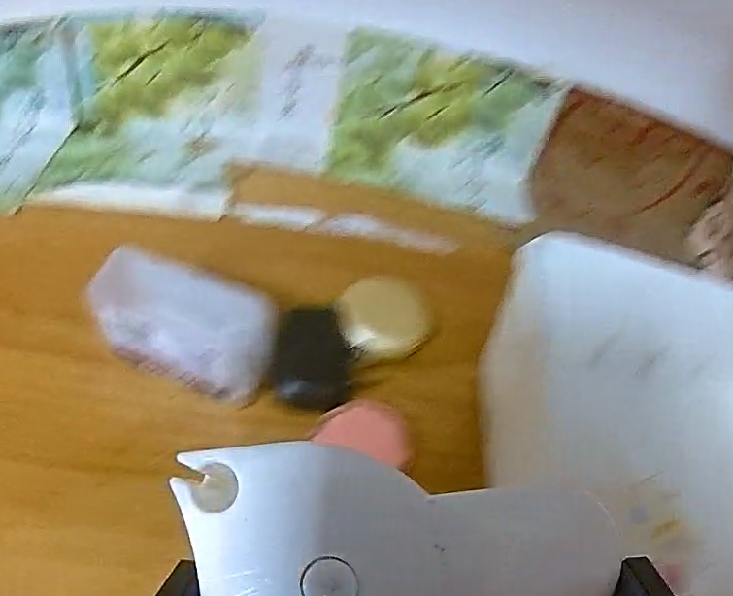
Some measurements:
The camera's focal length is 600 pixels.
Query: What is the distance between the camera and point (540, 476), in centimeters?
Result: Around 20.9 centimeters.
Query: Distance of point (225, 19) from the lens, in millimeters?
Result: 373 millimeters, roughly.
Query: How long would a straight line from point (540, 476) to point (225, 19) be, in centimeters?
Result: Best guess: 34.8 centimeters.
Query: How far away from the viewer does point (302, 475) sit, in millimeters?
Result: I'd say 99 millimeters.
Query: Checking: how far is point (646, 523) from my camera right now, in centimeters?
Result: It's 25.1 centimeters away.
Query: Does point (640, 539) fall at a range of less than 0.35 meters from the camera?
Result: Yes.
